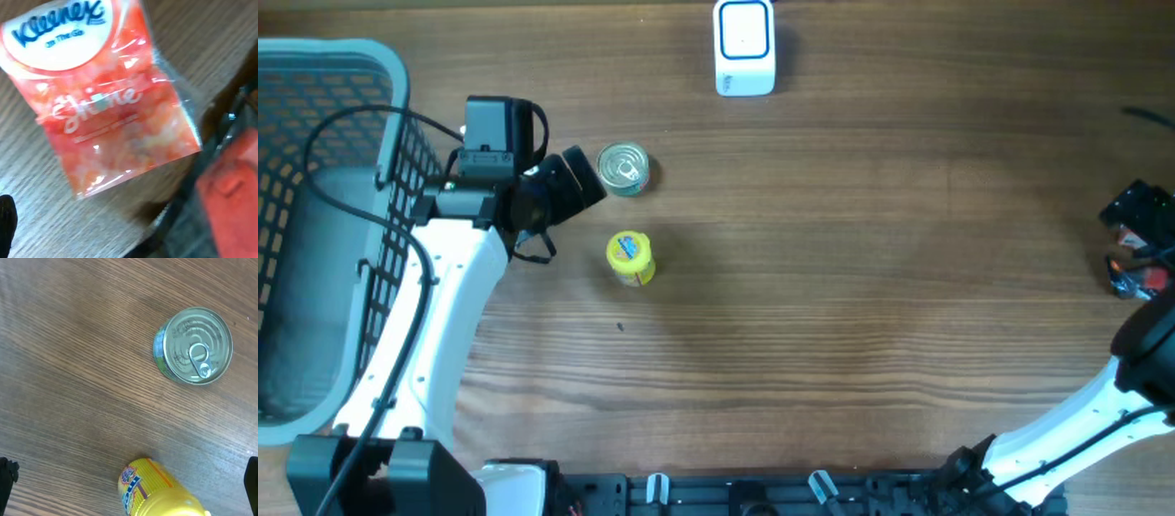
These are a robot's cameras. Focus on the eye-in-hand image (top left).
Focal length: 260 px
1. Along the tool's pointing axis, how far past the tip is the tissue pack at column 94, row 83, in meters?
0.012 meters
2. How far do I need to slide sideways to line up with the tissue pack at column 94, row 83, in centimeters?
Left by 1.6 centimeters
